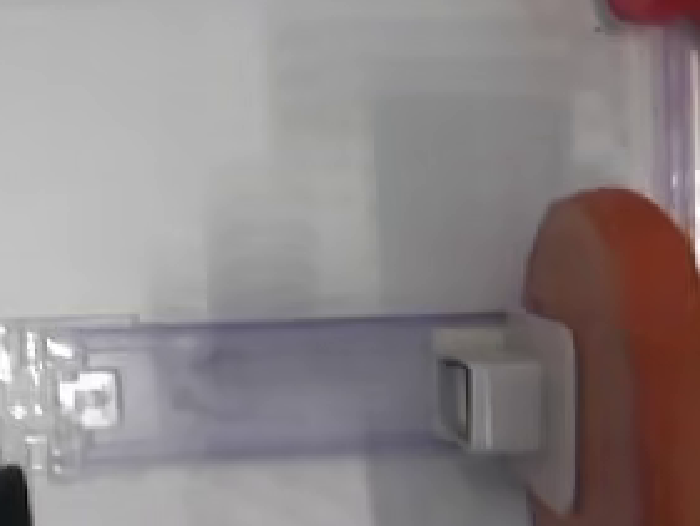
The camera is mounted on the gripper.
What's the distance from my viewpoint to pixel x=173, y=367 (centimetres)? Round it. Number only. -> 29
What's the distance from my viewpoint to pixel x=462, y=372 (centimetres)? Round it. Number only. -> 27
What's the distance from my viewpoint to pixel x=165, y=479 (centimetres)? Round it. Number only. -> 30
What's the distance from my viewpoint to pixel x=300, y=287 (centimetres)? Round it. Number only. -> 30
